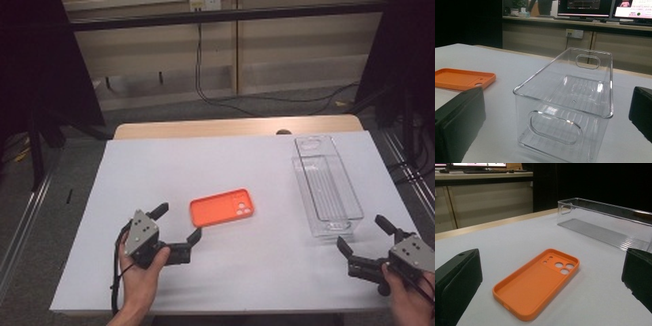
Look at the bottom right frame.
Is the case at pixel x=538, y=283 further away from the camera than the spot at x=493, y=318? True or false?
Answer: True.
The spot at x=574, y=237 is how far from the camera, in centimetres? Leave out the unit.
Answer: 39.9
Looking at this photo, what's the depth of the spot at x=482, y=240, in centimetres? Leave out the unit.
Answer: 35.5
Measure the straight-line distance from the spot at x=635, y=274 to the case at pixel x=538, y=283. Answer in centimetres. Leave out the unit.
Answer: 17.4
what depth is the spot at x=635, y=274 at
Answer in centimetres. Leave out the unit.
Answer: 8.2
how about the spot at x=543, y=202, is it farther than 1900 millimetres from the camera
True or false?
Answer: False.
